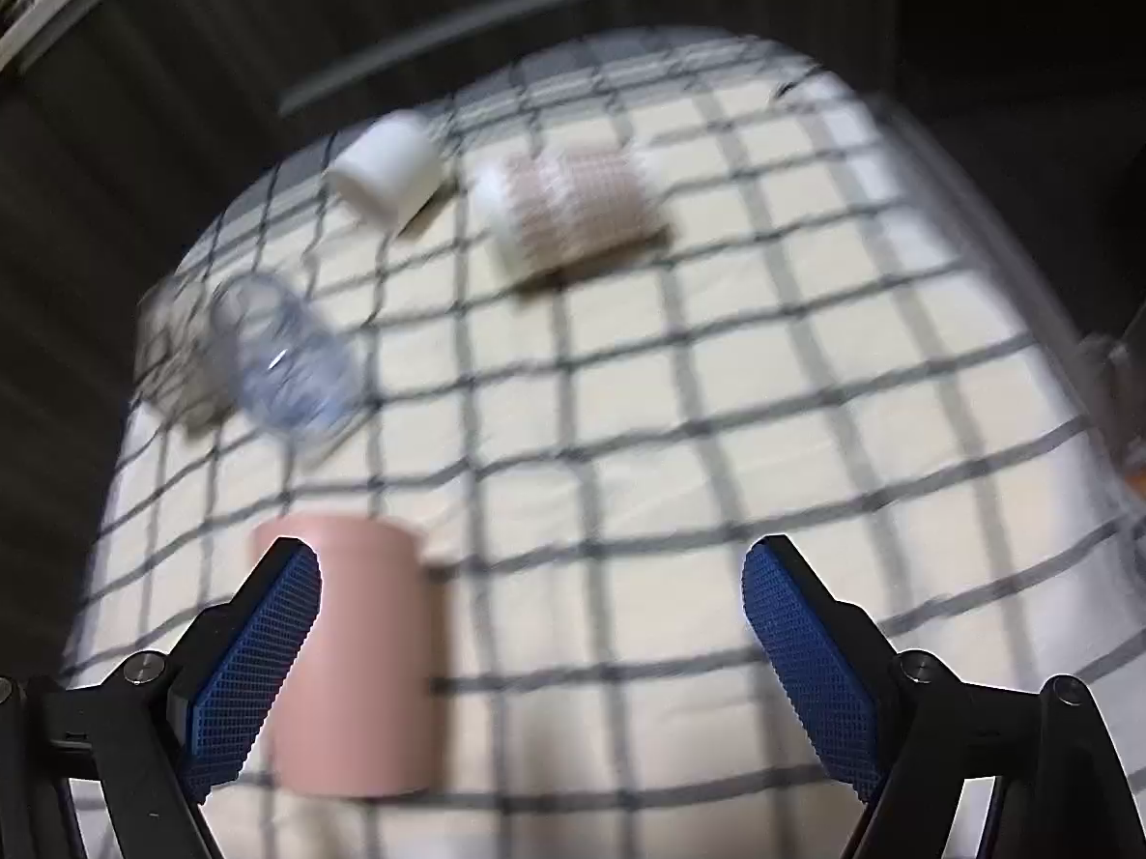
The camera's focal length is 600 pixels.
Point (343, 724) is six centimetres above the table.
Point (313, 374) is three centimetres above the table.
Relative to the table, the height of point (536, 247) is four centimetres.
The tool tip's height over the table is twelve centimetres.
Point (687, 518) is zero centimetres above the table.
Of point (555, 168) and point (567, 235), point (555, 168) is higher.
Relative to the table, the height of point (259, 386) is four centimetres.
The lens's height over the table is twenty-four centimetres.
